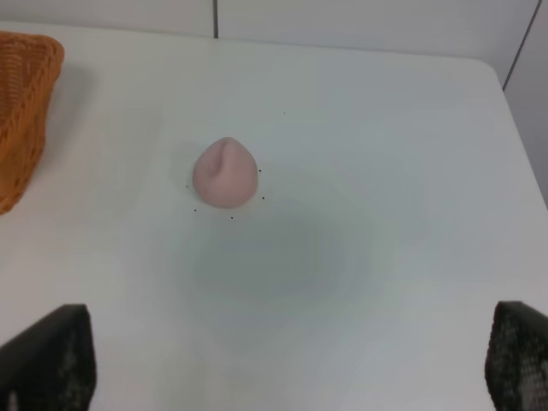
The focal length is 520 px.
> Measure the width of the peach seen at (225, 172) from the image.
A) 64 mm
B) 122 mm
A) 64 mm
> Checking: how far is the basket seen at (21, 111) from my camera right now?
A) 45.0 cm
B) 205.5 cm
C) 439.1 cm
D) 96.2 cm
A) 45.0 cm
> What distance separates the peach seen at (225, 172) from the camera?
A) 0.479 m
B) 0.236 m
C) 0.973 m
A) 0.479 m
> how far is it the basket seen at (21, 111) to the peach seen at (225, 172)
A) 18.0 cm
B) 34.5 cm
A) 18.0 cm
